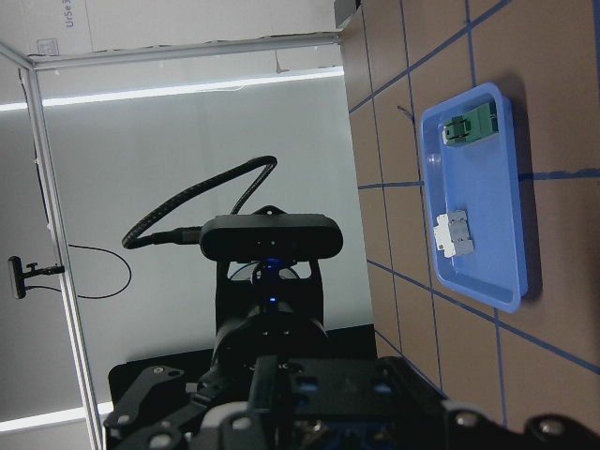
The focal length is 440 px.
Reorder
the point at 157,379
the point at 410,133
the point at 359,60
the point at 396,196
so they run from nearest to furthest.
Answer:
the point at 157,379 → the point at 410,133 → the point at 396,196 → the point at 359,60

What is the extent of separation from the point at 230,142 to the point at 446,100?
162.4cm

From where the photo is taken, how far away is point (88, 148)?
2170mm

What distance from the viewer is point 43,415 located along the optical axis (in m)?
2.242

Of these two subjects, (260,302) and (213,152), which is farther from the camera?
(213,152)

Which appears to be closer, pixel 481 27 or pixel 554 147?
pixel 554 147

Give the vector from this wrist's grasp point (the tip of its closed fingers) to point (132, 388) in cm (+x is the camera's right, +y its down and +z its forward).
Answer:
(-7.9, 0.6, 1.1)

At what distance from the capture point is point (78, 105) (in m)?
2.146

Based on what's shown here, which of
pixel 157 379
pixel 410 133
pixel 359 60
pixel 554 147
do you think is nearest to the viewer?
pixel 157 379

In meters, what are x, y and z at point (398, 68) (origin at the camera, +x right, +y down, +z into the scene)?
(0.213, -0.344, 0.950)

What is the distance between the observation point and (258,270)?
283 millimetres

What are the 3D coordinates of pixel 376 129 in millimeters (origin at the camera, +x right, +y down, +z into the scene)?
(198, -255, 1149)

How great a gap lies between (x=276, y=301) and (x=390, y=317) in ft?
3.521

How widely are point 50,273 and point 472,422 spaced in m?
1.419

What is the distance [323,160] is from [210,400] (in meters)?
2.129

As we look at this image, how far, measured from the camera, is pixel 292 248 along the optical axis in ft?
0.888

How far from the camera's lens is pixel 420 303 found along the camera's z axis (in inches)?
41.43

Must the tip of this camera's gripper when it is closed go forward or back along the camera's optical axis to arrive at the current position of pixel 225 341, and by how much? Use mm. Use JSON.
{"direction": "forward", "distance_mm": 91}

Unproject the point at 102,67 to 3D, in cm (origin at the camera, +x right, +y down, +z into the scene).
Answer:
(-62.1, -49.9, 135.8)

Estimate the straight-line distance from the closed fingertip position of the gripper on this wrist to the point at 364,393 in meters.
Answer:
0.033

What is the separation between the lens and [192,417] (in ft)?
0.589

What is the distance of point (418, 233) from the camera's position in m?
0.998

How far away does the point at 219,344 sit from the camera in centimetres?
25.4

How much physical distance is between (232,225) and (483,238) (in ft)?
1.922

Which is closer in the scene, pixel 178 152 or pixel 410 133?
pixel 410 133

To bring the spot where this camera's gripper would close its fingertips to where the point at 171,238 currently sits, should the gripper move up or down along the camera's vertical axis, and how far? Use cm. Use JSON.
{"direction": "up", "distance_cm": 4.9}

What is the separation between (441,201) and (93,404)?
47.34 inches
